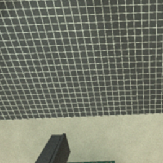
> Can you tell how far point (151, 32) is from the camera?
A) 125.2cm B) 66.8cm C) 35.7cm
C
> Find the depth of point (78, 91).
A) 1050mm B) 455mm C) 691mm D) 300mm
B
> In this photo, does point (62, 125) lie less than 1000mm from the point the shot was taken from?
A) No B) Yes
A
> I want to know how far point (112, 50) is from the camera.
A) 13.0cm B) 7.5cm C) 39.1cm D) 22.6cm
C
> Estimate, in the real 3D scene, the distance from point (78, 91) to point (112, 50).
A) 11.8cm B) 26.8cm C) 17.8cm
A
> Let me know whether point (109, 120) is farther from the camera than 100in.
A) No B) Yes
A
